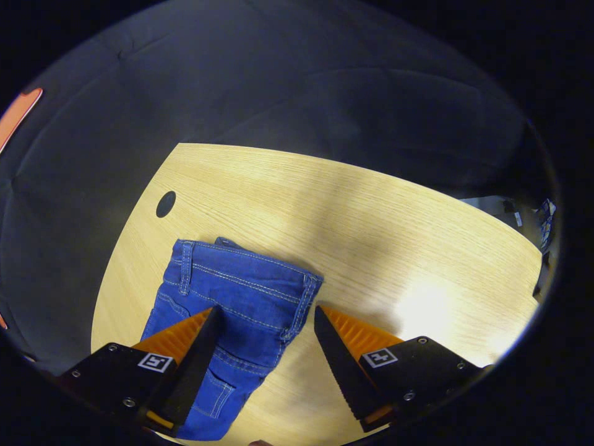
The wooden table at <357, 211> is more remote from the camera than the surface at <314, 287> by 27 mm.
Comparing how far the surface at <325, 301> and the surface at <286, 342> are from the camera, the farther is the surface at <325, 301>.
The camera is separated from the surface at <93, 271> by 246 mm.
